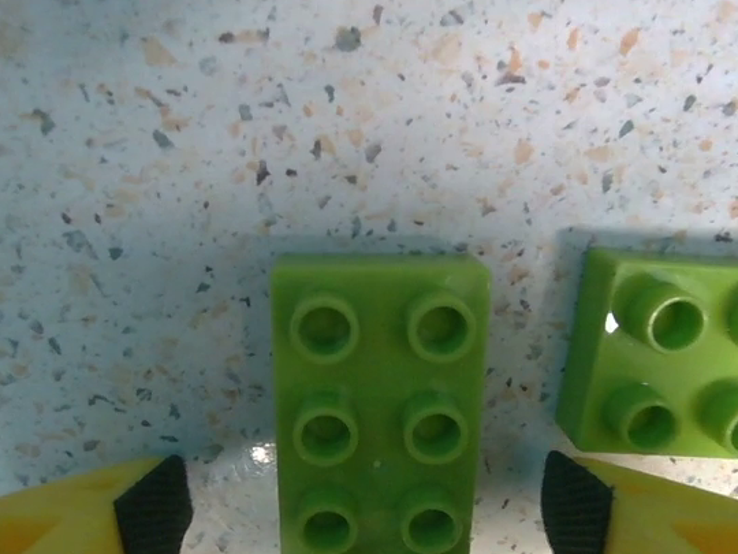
camera-to-lime green brick at x=379, y=371 distance	0.08 m
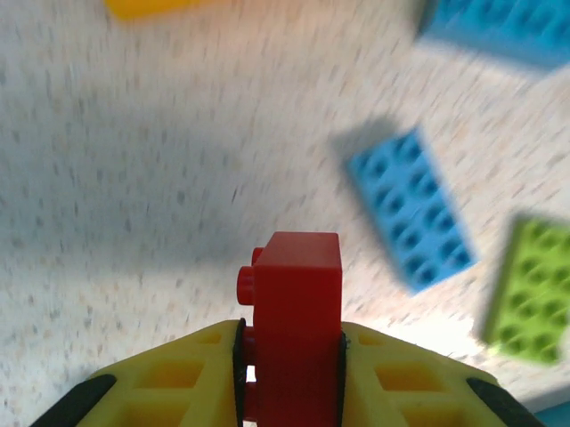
camera-to-red lego at x=296, y=285 distance	0.08 m
